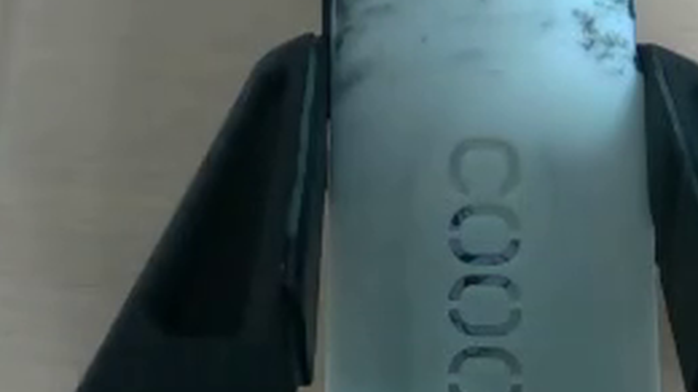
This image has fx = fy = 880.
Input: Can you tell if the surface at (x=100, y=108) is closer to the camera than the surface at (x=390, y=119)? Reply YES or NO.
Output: NO
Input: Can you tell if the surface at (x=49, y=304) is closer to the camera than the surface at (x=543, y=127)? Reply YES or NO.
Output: NO
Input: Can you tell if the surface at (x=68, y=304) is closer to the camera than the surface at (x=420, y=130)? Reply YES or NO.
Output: NO
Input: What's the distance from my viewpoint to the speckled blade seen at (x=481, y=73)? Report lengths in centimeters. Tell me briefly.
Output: Its depth is about 12.4 cm.
